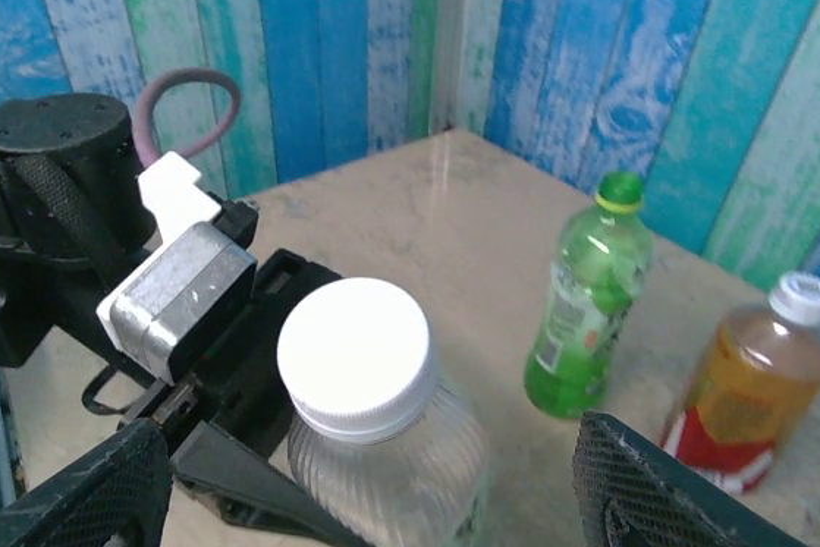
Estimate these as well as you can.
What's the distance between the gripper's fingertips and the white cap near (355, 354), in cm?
roughly 4.6 centimeters

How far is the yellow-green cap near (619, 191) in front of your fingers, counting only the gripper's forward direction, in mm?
roughly 288 millimeters

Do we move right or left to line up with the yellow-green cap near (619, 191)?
right

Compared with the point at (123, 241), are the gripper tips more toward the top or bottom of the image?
bottom

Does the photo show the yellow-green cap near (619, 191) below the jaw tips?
no

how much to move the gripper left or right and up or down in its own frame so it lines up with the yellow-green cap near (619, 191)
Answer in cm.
right by 16.5 centimeters, down by 6.9 centimeters

